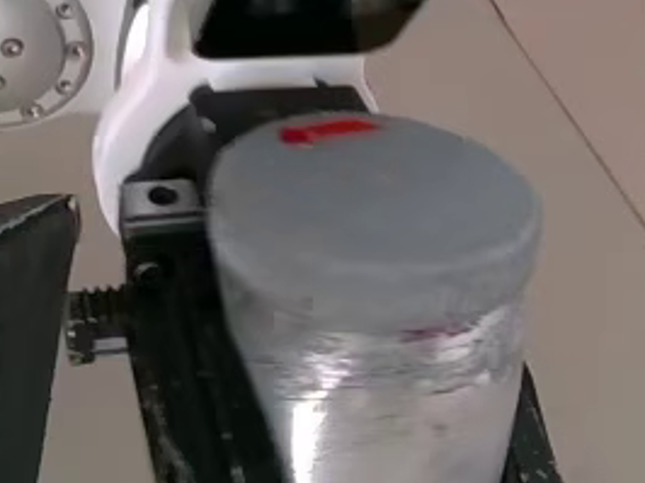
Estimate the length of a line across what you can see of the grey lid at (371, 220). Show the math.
Physical size ~ 4.1 cm
Opposite edges: (209, 220), (539, 220)
Apparent size = 539 - 209 = 330 px
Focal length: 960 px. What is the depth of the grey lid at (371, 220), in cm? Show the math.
Depth = focal length * physical size / apparent size = 960 * 4.1 / 330 = 11.9 cm
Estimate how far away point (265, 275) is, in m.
0.111
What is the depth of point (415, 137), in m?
0.145
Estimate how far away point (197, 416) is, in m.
0.126
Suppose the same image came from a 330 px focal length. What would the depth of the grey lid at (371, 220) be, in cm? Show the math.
Depth = focal length * physical size / apparent size = 330 * 4.1 / 330 = 4.1 cm
